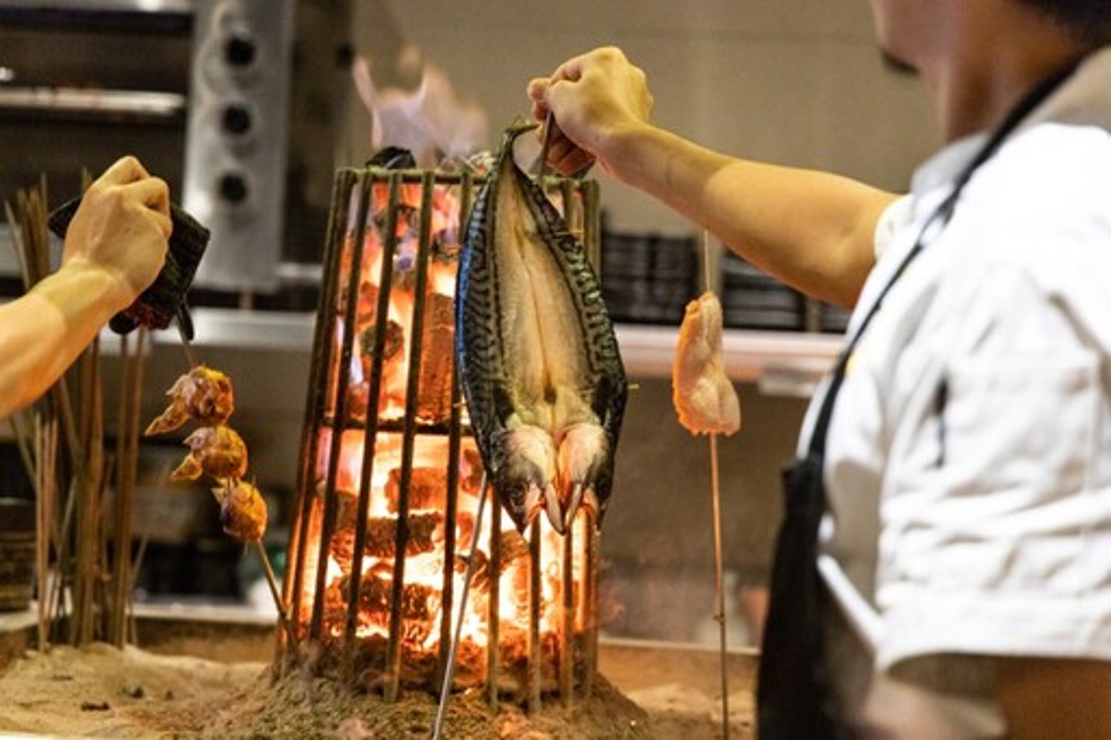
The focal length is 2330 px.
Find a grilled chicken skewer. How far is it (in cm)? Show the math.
Pixel: (708, 415)
Endpoints: (704, 233), (725, 736)
Size in pixels = √((725 − 704)² + (736 − 233)²) = 503 px
Real size ≈ 40.3 cm
Depth = focal length × real size ÷ size in pixels = 2330 × 40.3 ÷ 503 = 186.7 cm
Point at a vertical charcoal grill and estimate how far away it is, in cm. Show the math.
Pixel: (426, 415)
Endpoints: (374, 168), (456, 684)
Size in pixels = √((456 − 374)² + (684 − 168)²) = 522 px
Real size ≈ 45.6 cm
Depth = focal length × real size ÷ size in pixels = 2330 × 45.6 ÷ 522 = 203.5 cm
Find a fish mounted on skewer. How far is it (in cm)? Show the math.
Pixel: (534, 354)
Endpoints: (508, 129), (565, 528)
Size in pixels = √((565 − 508)² + (528 − 129)²) = 403 px
Real size ≈ 29.6 cm
Depth = focal length × real size ÷ size in pixels = 2330 × 29.6 ÷ 403 = 171.1 cm
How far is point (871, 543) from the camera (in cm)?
135.2
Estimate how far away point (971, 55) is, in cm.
137.5
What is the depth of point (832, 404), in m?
1.380
